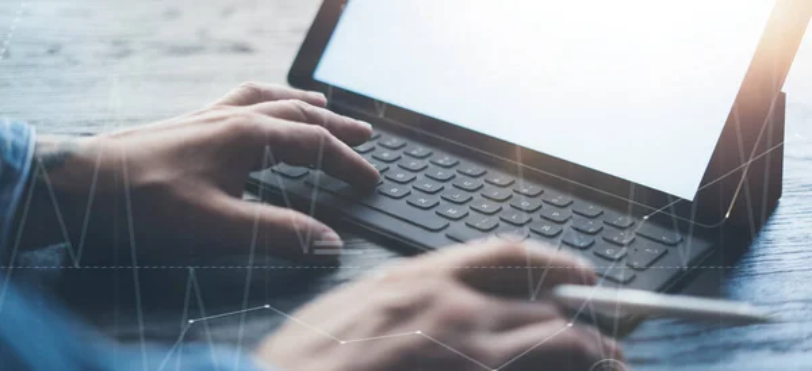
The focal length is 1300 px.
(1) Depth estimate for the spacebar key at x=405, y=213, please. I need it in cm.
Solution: 65.6 centimeters
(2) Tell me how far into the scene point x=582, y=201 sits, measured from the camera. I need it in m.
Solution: 0.654 meters
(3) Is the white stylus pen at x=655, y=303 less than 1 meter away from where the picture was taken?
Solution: yes
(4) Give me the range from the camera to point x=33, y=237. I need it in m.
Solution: 0.652 meters
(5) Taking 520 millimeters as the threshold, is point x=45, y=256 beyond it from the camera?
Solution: yes
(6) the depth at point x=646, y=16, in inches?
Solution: 26.1 inches
